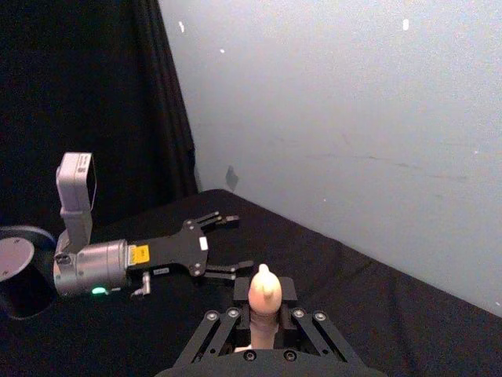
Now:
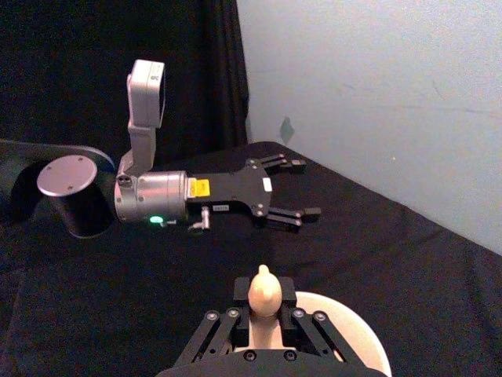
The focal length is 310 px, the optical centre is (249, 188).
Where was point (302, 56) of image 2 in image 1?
[237, 113]
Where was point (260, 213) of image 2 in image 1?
[197, 272]
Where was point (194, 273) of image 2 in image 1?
[144, 336]
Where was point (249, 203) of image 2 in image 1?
[186, 263]
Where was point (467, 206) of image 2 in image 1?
[387, 239]
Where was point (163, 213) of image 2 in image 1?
[104, 283]
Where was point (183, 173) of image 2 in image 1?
[122, 241]
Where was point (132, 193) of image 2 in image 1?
[72, 269]
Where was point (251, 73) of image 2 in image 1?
[194, 126]
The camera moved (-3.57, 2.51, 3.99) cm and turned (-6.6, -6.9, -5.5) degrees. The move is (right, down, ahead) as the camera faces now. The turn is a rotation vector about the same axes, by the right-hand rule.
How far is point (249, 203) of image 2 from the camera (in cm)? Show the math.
Match in image 1: (186, 263)
Lens distortion: small
Corrected for the turn = (186, 263) rotated by (6.6, 6.9, 5.5) degrees = (220, 221)
Shift in x = 220 - 249 = -29 px
Pixels from centre = 220 - 249 = -29 px
Depth = (focal length × move right - pixels from centre × move ahead) / shift = (310 × (-3.57) - (-29) × 3.99) / (-29) = (-1106.7 - (-115.71)) / (-29) = -990.99 / (-29) = 34.2 cm
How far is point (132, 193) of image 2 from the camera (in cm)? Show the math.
Match in image 1: (72, 269)
Lens distortion: small
Corrected for the turn = (72, 269) rotated by (6.6, 6.9, 5.5) degrees = (117, 214)
Shift in y = 214 - 193 = 21 px
Pixels from centre = 214 - 188 = 26 px
Depth = (focal length × move down - pixels from centre × move ahead) / shift = (310 × 2.51 - 26 × 3.99) / 21 = (778.1 - 103.74) / 21 = 674.36 / 21 = 32.1 cm
